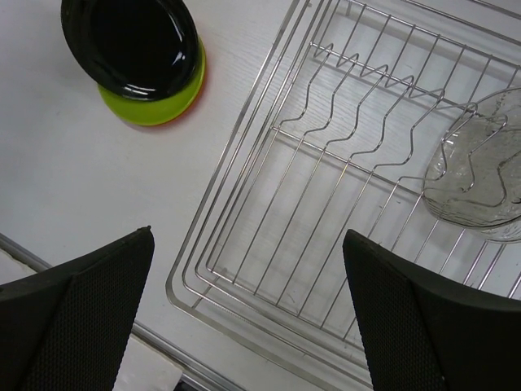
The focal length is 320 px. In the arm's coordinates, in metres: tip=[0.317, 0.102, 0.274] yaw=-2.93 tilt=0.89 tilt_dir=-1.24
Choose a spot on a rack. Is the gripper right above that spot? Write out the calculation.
Rack: at (361, 97)
Where the gripper would land: (287, 211)
Error right in the image ≈ 0.091 m
Error up in the image ≈ 0.142 m
Image right, in the arm's axes = (cos(yaw), sin(yaw)) = (cos(-2.93), sin(-2.93)) = (-0.978, -0.210)
Image up, in the arm's axes = (-sin(yaw), cos(yaw)) = (0.210, -0.978)
Move = error right × image right + error up × image up = 0.091 × (-0.978, -0.210) + 0.142 × (0.210, -0.978) = (-0.059, -0.158) m
Goal = tip + move = (0.317, 0.102) + (-0.059, -0.158) = (0.258, -0.056) m
Distance to move = √((-0.059)² + (-0.158)²) = 0.169 m
Lined up (within 0.02 m)? 0.169 ≥ 0.02, so no
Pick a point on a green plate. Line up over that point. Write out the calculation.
Green plate: at (159, 112)
Where the gripper would land: (287, 211)
Error right in the image ≈ -0.162 m
Error up in the image ≈ 0.128 m
Image right, in the arm's axes = (cos(yaw), sin(yaw)) = (cos(-2.93), sin(-2.93)) = (-0.978, -0.210)
Image up, in the arm's axes = (-sin(yaw), cos(yaw)) = (0.210, -0.978)
Move = error right × image right + error up × image up = -0.162 × (-0.978, -0.210) + 0.128 × (0.210, -0.978) = (0.185, -0.091) m
Goal = tip + move = (0.317, 0.102) + (0.185, -0.091) = (0.502, 0.011) m
Distance to move = √(0.185² + (-0.091)²) = 0.206 m
Lined up to begin with (within 0.02 m)? 0.206 ≥ 0.02, so no
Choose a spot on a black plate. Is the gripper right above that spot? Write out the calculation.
Black plate: at (136, 46)
Where the gripper would land: (287, 211)
Error right in the image ≈ -0.175 m
Error up in the image ≈ 0.196 m
Image right, in the arm's axes = (cos(yaw), sin(yaw)) = (cos(-2.93), sin(-2.93)) = (-0.978, -0.210)
Image up, in the arm's axes = (-sin(yaw), cos(yaw)) = (0.210, -0.978)
Move = error right × image right + error up × image up = -0.175 × (-0.978, -0.210) + 0.196 × (0.210, -0.978) = (0.212, -0.155) m
Goal = tip + move = (0.317, 0.102) + (0.212, -0.155) = (0.529, -0.053) m
Distance to move = √(0.212² + (-0.155)²) = 0.263 m
Lined up (within 0.02 m)? 0.263 ≥ 0.02, so no
